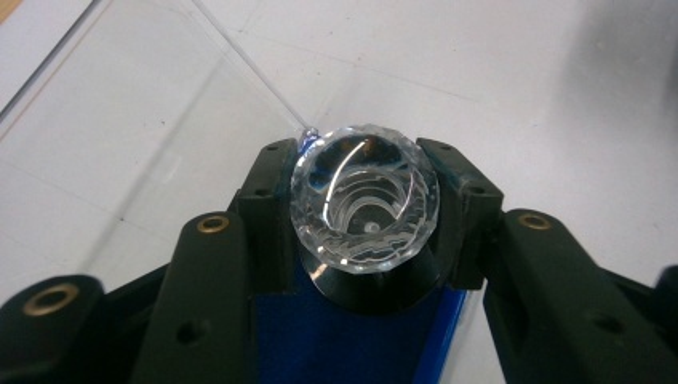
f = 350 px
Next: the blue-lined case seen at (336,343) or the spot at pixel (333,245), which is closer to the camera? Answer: spot at pixel (333,245)
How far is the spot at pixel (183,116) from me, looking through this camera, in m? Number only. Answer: 0.18
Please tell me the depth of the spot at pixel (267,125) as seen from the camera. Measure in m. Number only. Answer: 0.17
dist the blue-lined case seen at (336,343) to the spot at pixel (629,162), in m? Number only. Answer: 0.15
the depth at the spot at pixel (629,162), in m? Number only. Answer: 0.15
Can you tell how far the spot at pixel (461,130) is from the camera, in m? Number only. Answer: 0.16
